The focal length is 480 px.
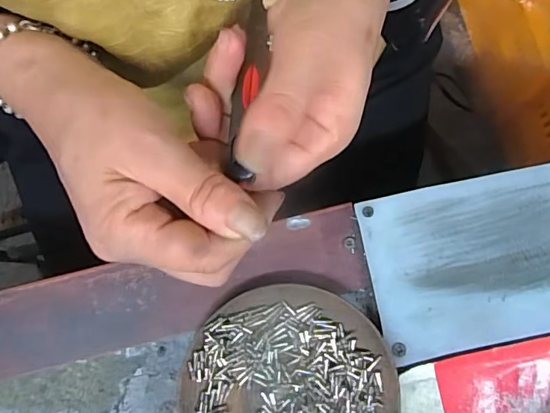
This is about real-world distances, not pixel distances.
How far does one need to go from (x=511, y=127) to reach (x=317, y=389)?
54.5 cm

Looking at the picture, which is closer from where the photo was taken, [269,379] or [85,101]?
[85,101]

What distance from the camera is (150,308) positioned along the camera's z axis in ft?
0.917

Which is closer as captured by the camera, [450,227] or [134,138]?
[134,138]

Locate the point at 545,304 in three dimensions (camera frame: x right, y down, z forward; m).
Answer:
(0.155, 0.056, 0.269)

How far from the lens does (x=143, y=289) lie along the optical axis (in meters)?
0.280

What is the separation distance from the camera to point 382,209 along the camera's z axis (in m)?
0.275

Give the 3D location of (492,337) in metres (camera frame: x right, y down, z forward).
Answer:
(0.124, 0.074, 0.269)

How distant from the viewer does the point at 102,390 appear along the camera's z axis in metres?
0.275

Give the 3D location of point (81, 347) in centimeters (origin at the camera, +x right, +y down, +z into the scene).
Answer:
(-10.9, 8.0, 27.6)

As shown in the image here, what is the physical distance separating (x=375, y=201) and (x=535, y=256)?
0.316 feet

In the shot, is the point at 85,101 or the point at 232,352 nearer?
the point at 85,101

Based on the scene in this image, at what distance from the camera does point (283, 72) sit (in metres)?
0.200

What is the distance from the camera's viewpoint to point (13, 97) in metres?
0.221

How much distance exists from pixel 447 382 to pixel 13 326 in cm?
24.8

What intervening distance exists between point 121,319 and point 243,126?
146 mm

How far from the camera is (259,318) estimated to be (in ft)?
0.882

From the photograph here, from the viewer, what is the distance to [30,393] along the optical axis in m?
0.275

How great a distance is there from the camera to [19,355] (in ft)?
0.911

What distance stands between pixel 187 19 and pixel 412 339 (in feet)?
0.668
